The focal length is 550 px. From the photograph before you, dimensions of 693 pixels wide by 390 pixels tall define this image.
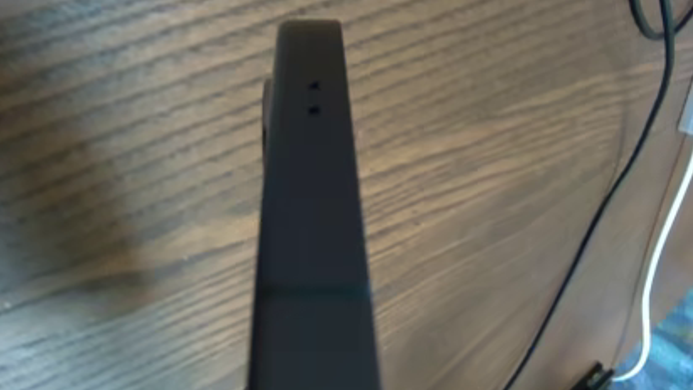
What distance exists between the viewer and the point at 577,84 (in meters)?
0.34

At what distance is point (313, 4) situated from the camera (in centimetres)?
18.2

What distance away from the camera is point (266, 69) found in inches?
7.05

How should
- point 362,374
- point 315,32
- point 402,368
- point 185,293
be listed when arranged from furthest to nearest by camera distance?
point 402,368 > point 185,293 > point 315,32 > point 362,374

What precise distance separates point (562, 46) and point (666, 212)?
1.135 ft

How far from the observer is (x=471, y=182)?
11.57 inches

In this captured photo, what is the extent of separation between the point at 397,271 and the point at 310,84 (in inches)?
7.29

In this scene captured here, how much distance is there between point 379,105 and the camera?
0.22 m

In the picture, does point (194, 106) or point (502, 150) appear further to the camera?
point (502, 150)

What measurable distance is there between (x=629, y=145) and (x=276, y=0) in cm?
36.1

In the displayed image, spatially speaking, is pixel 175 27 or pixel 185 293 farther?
pixel 185 293

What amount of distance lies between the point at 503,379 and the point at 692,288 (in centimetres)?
58.9

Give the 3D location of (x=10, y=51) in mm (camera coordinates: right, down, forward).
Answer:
(-80, -34, 126)

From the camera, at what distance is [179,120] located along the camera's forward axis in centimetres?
16.3

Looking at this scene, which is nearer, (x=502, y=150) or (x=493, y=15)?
(x=493, y=15)

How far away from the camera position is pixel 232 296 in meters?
0.20

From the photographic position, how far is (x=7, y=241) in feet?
0.46

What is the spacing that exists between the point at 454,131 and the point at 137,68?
161 mm

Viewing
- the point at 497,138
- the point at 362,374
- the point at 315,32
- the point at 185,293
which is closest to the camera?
the point at 362,374

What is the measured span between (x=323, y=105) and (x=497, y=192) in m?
0.24

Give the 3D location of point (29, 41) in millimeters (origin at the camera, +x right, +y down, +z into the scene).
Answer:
(-77, -37, 128)

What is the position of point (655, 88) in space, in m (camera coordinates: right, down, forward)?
(0.237, -0.082, 0.432)

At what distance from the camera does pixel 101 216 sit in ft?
0.51
